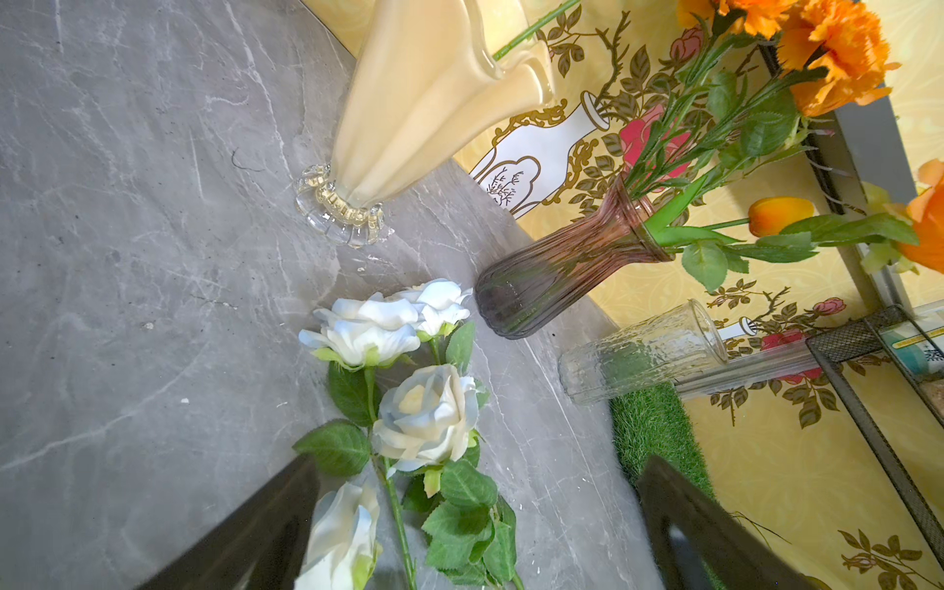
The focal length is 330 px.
If this photo were flipped upside down, would the orange rose @ (831,27) appear above the pale blue-white rose @ (427,414)?
Answer: no
In a swap of the orange rose @ (831,27) and the pale blue-white rose @ (427,414), is the orange rose @ (831,27)'s trip across the image toward the left or right?
Answer: left
